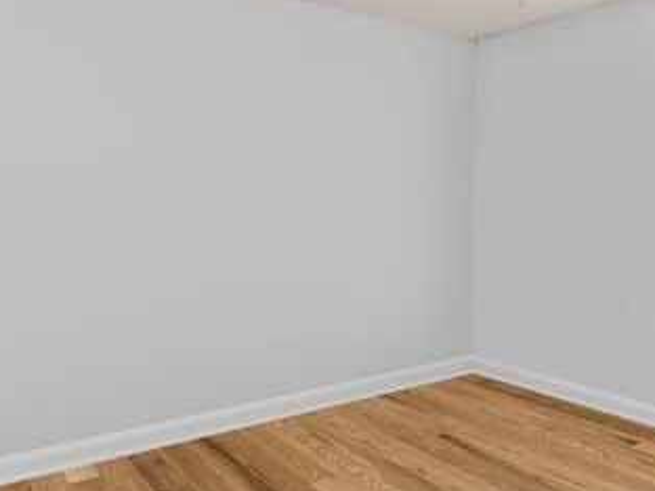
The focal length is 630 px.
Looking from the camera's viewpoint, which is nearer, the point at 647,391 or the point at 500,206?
the point at 647,391

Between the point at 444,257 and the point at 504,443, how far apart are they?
4.86ft

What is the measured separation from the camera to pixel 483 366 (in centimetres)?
438

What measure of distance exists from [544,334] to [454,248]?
847 millimetres

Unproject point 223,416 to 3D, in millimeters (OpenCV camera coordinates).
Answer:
(-534, 899, 3440)

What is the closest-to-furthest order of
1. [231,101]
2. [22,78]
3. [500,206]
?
[22,78] < [231,101] < [500,206]

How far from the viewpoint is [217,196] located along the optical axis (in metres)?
3.40

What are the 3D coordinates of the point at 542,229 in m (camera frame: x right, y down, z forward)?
(1.38, -0.10, 3.95)

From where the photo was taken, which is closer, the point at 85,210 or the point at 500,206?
the point at 85,210

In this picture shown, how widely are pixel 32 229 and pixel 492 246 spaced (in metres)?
2.81

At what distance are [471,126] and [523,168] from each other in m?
0.54

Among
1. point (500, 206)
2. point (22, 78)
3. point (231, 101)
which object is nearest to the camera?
point (22, 78)

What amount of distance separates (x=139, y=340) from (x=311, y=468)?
1041 mm

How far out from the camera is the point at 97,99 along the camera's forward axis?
3.04 meters

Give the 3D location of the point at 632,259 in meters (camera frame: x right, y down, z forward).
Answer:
(1.73, 0.08, 3.44)

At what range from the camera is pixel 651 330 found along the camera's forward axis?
3.35m

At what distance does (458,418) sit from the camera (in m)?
3.55

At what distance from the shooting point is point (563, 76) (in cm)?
377

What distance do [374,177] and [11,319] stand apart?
211 cm

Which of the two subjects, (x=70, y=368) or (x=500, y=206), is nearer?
(x=70, y=368)

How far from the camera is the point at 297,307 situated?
3688mm

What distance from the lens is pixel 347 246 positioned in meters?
3.87

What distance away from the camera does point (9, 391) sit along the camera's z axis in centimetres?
291
